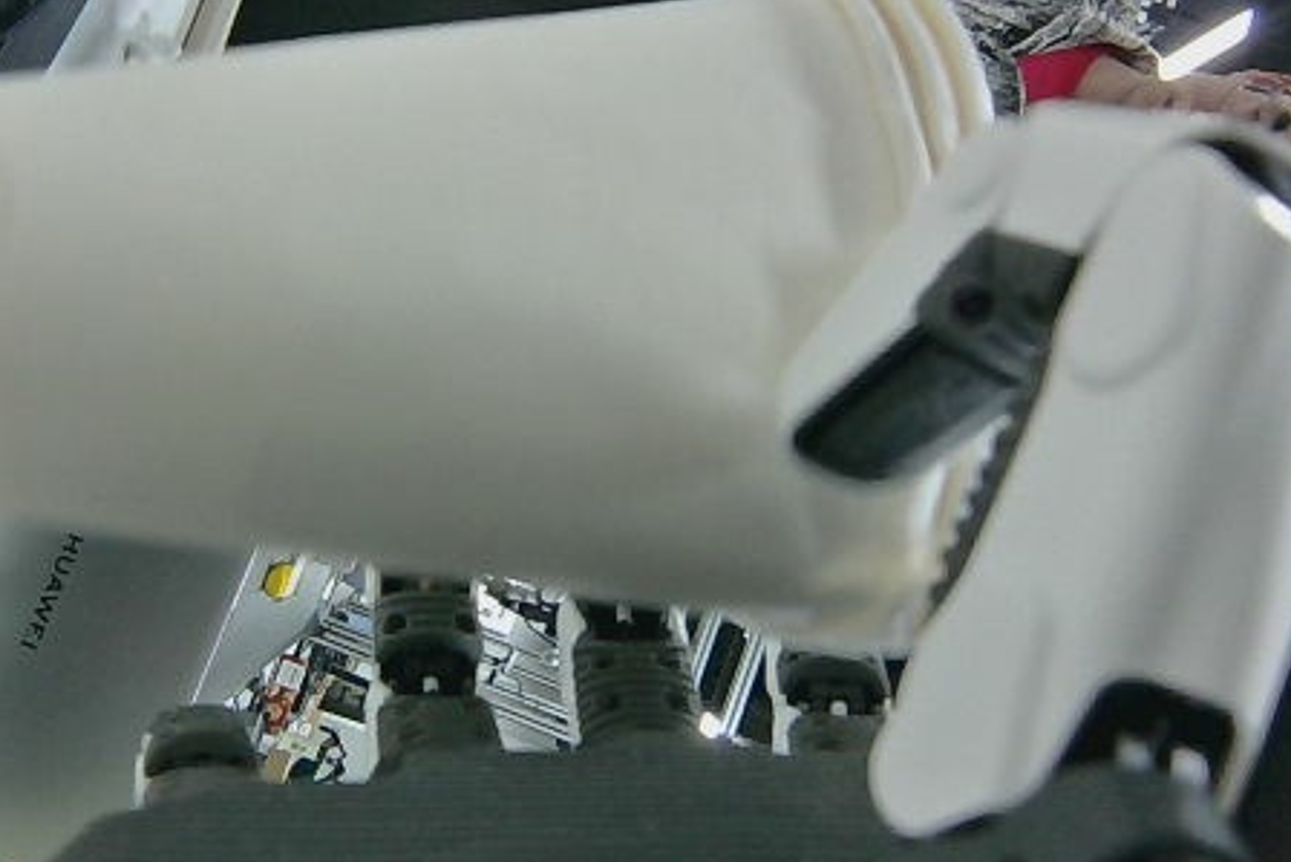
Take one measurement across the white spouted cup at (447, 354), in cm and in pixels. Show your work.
Physical size ~ 8.1 cm
Opposite edges: (425, 571), (481, 23)
Size in the image = sqrt((481 - 425)**2 + (571 - 23)**2) = 551 px
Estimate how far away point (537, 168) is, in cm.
17.8
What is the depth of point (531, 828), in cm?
9.0
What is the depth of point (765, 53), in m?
0.18
